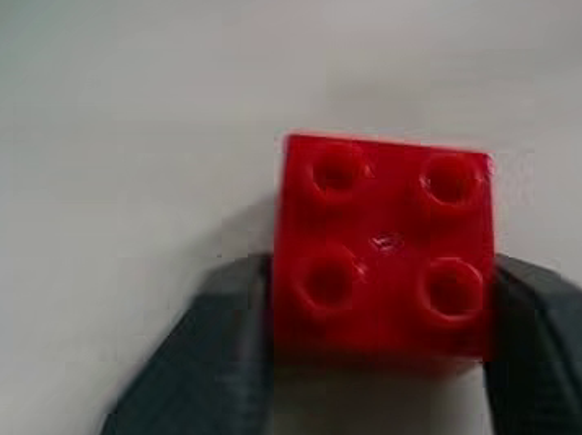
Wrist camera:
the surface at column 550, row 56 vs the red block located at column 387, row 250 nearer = the red block located at column 387, row 250
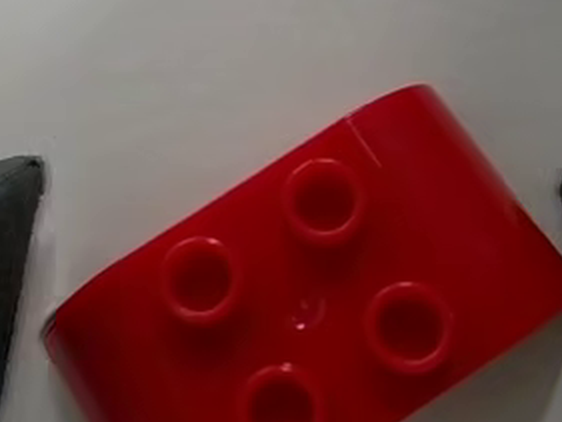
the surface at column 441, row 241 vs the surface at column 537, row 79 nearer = the surface at column 441, row 241
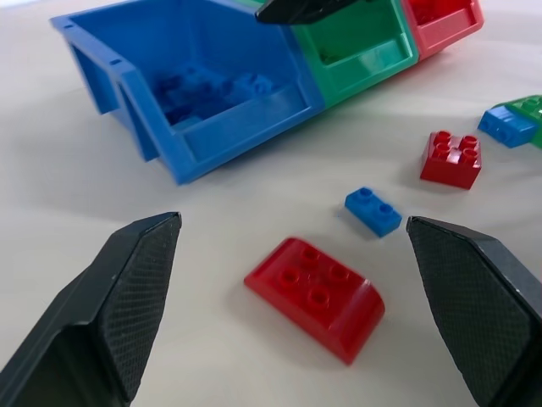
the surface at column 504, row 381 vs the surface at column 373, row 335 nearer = the surface at column 504, row 381
